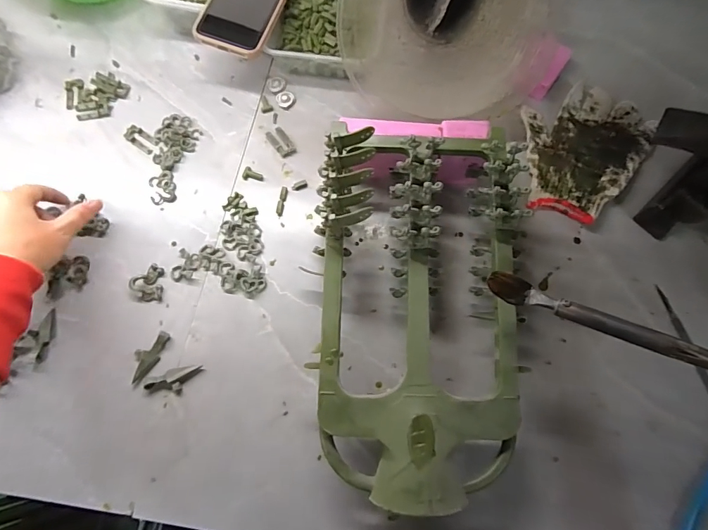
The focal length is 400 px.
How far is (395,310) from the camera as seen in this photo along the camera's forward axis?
0.434 metres

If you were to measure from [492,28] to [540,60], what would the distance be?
8.9 cm

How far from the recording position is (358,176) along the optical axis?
14.61 inches

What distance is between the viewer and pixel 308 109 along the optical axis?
1.732 ft

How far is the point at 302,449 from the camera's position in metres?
0.388

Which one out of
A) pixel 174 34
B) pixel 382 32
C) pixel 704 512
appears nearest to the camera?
pixel 704 512

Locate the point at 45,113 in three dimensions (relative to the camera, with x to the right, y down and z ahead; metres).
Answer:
(-0.381, -0.187, 0.525)

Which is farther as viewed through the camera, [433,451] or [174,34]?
[174,34]

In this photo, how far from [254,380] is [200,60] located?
0.423 m

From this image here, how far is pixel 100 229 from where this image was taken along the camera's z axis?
46.6 cm

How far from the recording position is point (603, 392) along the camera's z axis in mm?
398

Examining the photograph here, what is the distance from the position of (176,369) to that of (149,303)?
81mm

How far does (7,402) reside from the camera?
410mm

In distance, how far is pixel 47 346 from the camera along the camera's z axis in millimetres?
428

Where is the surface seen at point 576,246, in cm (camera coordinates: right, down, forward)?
(25.8, -2.1, 45.6)

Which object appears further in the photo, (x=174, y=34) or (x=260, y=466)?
(x=174, y=34)

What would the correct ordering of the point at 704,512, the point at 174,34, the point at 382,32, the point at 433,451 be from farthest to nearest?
the point at 174,34
the point at 382,32
the point at 704,512
the point at 433,451

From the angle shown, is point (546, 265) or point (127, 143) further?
point (127, 143)

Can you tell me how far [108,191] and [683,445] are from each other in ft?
2.212

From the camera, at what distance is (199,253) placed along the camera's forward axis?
0.457 meters

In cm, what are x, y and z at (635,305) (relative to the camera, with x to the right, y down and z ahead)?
(31.6, 4.5, 43.5)

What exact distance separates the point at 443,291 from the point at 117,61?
0.515 meters

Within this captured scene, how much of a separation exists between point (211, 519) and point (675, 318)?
1.685 ft
